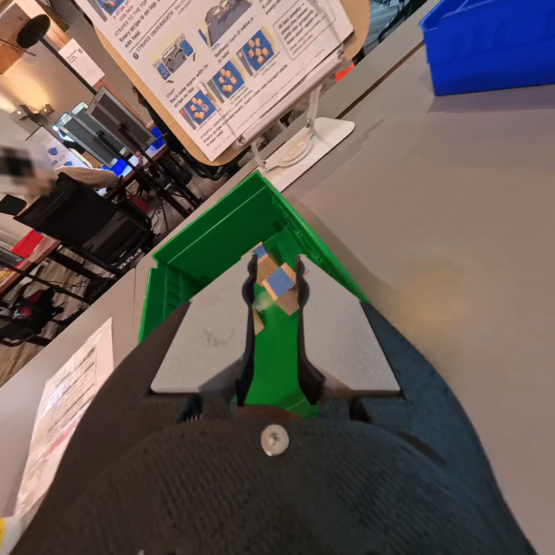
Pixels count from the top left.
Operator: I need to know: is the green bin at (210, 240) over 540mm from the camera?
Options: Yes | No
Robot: No
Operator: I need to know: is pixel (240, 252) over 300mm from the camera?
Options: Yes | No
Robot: Yes
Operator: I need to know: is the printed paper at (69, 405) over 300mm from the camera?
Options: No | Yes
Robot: Yes
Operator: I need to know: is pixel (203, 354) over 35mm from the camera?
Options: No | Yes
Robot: Yes
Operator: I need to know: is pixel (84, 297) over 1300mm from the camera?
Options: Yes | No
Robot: Yes
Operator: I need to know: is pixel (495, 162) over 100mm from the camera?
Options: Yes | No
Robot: Yes
